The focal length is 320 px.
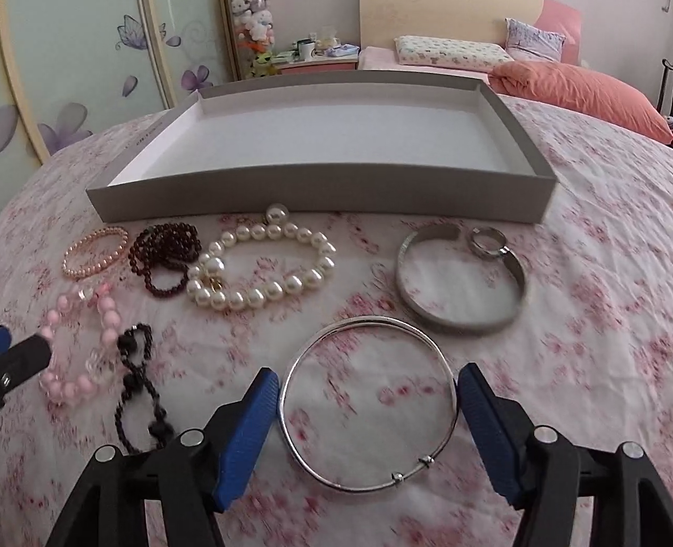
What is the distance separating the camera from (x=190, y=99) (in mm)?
311

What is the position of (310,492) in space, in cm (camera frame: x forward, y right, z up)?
(9.4, -1.1, -7.5)

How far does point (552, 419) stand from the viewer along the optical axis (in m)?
0.10

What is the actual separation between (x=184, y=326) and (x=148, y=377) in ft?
0.10

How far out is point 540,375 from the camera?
4.37 inches

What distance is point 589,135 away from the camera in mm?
266

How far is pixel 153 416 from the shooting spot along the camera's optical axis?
0.380 ft

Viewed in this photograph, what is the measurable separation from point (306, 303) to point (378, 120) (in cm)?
20.1

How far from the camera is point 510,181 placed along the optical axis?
0.15 m

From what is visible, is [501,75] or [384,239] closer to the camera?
[384,239]

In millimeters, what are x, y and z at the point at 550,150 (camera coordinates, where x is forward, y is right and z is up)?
(231, 188, 115)

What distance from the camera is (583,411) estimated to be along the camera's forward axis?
0.316ft

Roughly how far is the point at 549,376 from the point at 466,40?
2.19 meters

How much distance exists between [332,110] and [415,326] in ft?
0.80

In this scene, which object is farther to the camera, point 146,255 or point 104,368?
point 146,255

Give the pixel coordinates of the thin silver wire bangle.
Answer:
(368,403)

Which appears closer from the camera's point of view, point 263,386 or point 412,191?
point 263,386

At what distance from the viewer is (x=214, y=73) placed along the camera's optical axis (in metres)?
1.65
